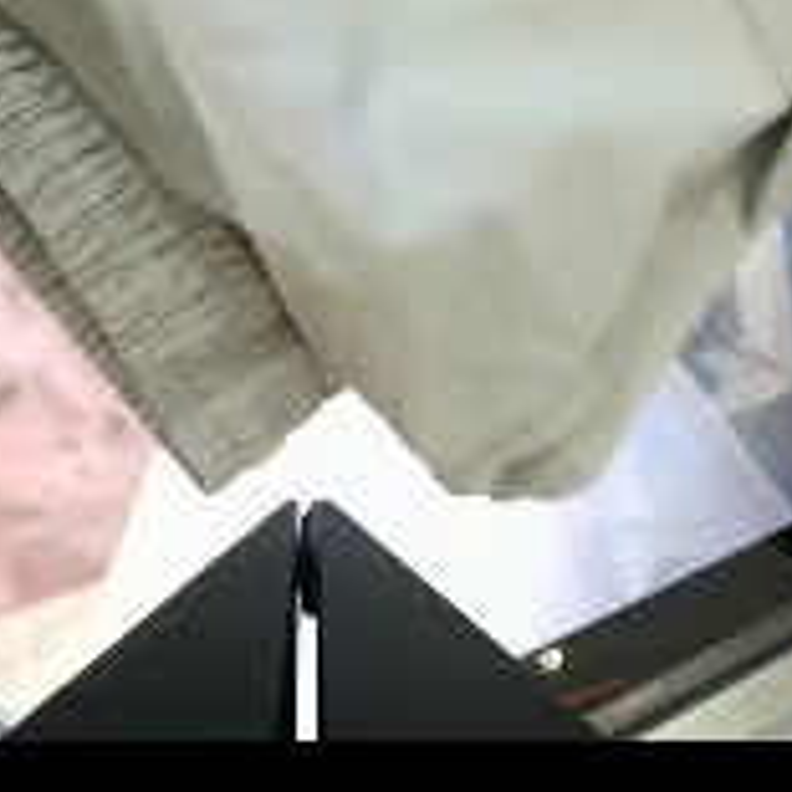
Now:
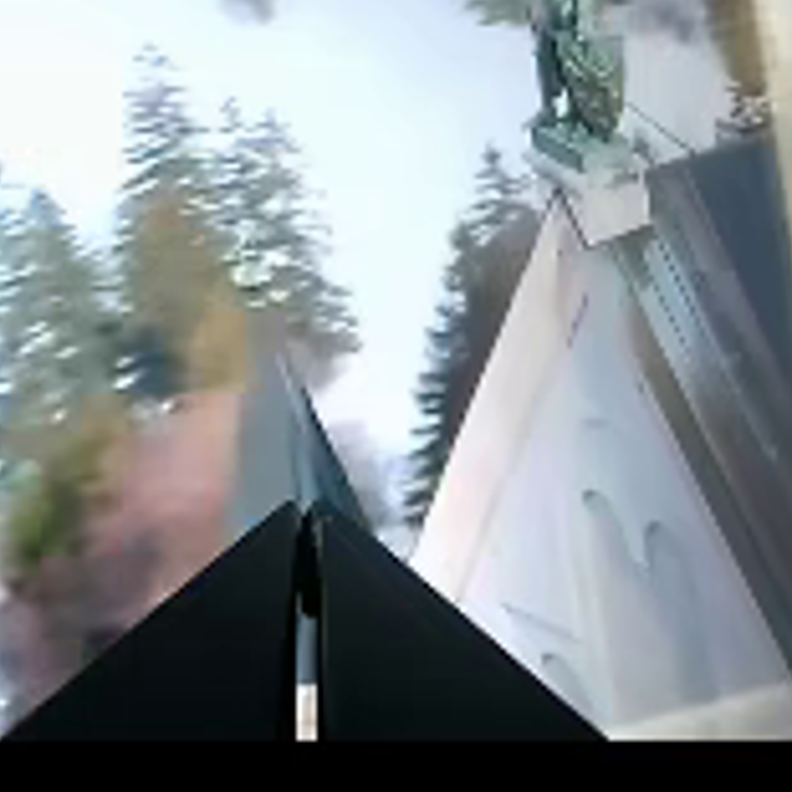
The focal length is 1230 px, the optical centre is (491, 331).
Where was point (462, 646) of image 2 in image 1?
on the gripper
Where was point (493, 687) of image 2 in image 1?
on the gripper
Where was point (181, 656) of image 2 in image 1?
on the gripper
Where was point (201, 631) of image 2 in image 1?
on the gripper
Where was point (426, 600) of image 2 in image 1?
on the gripper
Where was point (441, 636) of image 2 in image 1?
on the gripper
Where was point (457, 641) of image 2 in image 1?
on the gripper
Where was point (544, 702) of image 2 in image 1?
on the gripper
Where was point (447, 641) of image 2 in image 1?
on the gripper
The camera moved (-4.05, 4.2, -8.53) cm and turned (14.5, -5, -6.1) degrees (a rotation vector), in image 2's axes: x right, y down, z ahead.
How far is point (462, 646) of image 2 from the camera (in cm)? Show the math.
Same point in image 1: it moves with the camera, so can't triangulate
Depth ≈ 11.8 cm
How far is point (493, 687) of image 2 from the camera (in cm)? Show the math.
Same point in image 1: it moves with the camera, so can't triangulate
Depth ≈ 10.9 cm
